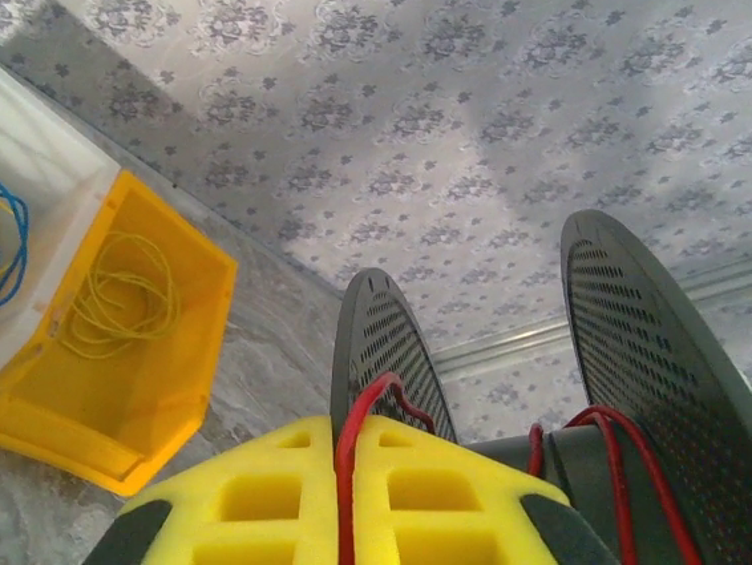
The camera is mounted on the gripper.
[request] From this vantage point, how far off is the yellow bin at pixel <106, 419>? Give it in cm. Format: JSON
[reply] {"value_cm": 36.9}
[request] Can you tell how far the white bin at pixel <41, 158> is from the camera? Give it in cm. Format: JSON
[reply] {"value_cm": 35.3}
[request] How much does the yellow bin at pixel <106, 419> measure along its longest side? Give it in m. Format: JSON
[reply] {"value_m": 0.183}
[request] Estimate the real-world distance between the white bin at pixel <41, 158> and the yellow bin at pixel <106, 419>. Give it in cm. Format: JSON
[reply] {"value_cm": 18.7}
